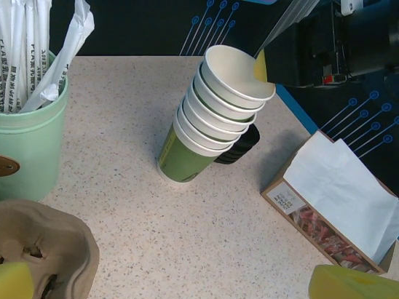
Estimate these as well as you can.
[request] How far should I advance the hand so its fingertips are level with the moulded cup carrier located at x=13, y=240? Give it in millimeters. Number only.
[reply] 132
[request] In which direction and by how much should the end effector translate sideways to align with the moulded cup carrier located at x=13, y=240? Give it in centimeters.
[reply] left by 14.3
